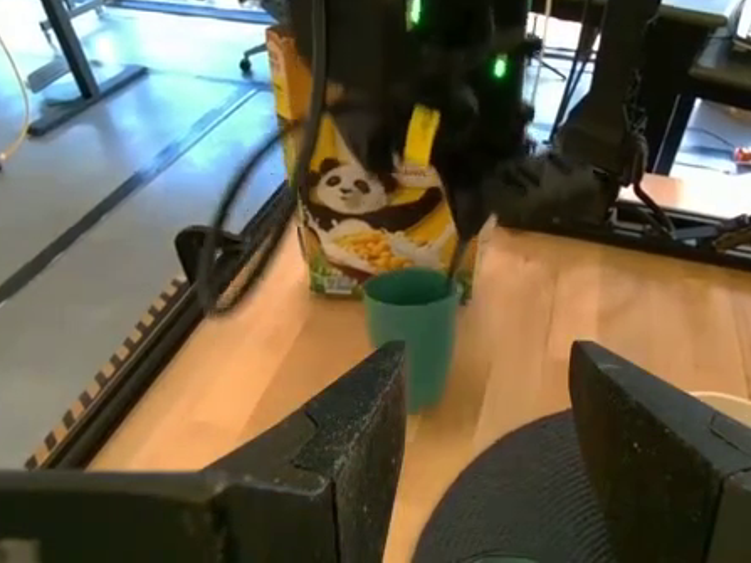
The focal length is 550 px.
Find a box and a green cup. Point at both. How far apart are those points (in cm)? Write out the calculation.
Box: at (373, 220), depth ~ 51.1 cm
Green cup: at (392, 291), depth ~ 46.0 cm
Difference in the image plane ~ 6.7 cm
Depth difference = 51.1 - 46.0 = 5.1 cm
Straight-line distance = sqrt(difference in the image plane**2 + depth difference**2) = sqrt(6.7**2 + 5.1**2) = 8.4 cm
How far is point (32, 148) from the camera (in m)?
2.374
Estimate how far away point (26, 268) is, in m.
1.821
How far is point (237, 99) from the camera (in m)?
2.795
